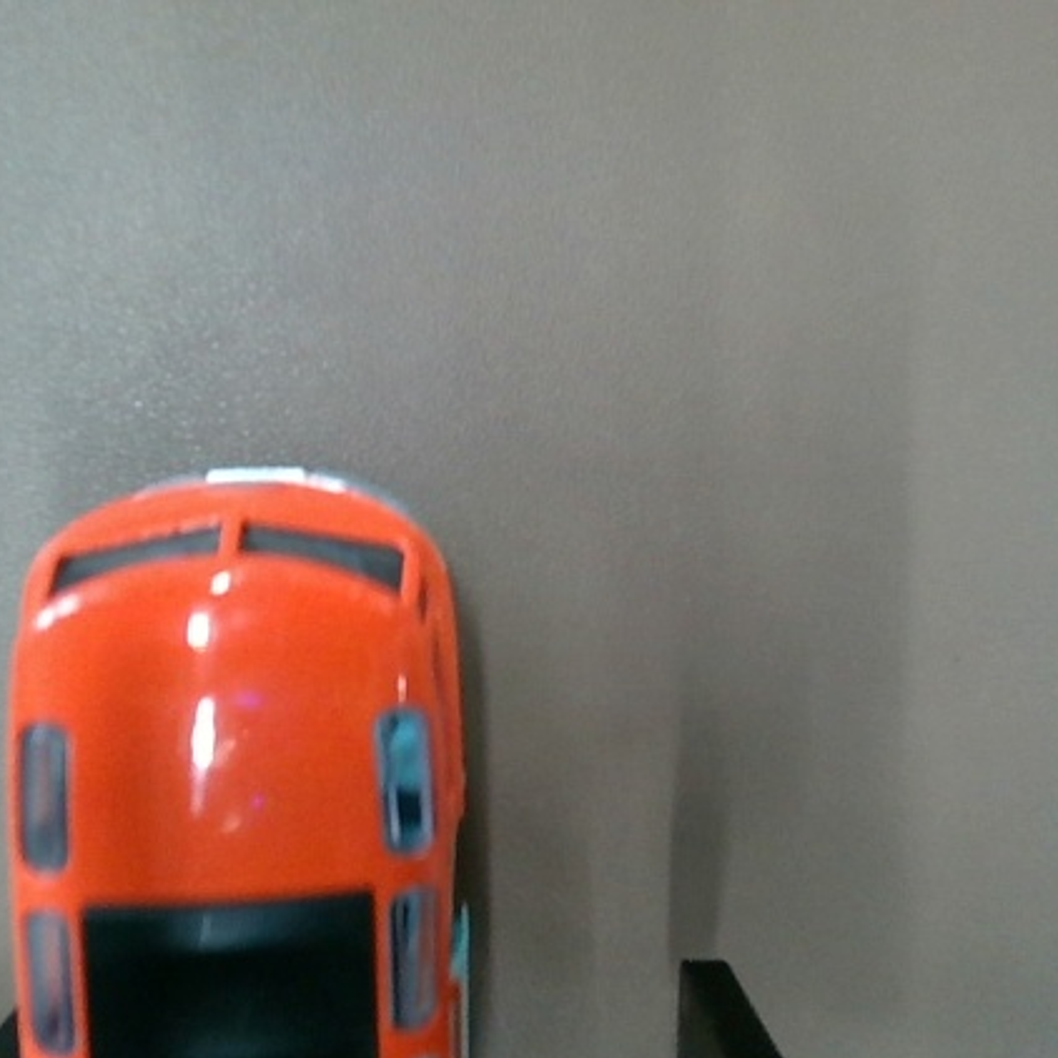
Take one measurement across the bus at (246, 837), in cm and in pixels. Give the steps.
Real size ≈ 5.2 cm
Edge pixels: (11, 837), (457, 837)
Size in pixels = 457 - 11 = 446 px
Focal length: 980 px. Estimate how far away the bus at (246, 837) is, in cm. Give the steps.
Distance from the camera = focal length · real size / size in pixels = 980 · 5.2 / 446 = 11.4 cm
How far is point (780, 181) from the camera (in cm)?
14.4
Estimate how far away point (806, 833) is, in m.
0.150
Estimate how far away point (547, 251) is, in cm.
14.1
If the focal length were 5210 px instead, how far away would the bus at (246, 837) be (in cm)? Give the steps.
Distance from the camera = focal length · real size / size in pixels = 5210 · 5.2 / 446 = 60.7 cm
